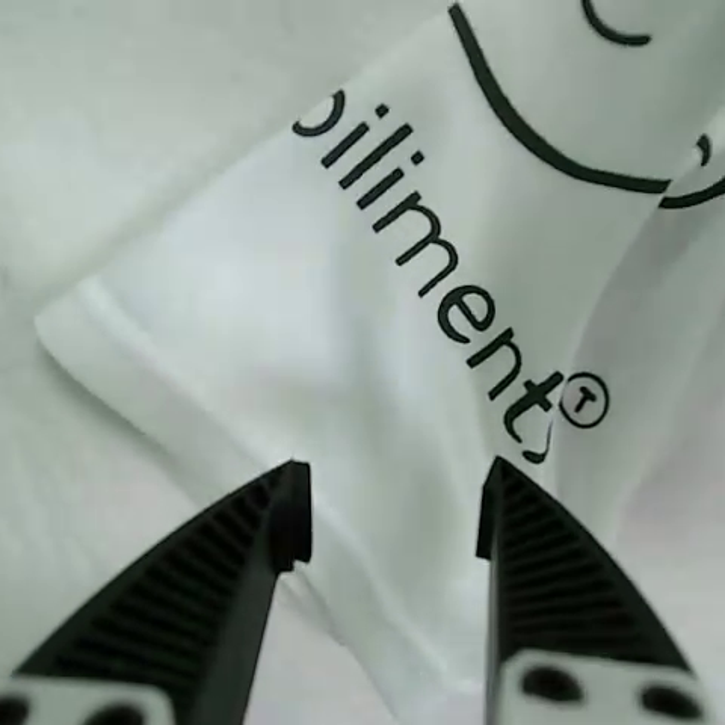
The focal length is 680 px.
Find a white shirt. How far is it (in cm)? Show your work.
Location: (366, 302)
Endpoints: (348, 82), (675, 418)
Apparent span = √((675 - 348)² + (418 - 82)²) = 469 px
Actual span ≈ 11.1 cm
Depth = focal length × actual span / apparent span = 680 × 11.1 / 469 = 16.1 cm
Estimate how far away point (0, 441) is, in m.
0.177
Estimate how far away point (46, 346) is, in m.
0.167
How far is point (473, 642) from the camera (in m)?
0.192
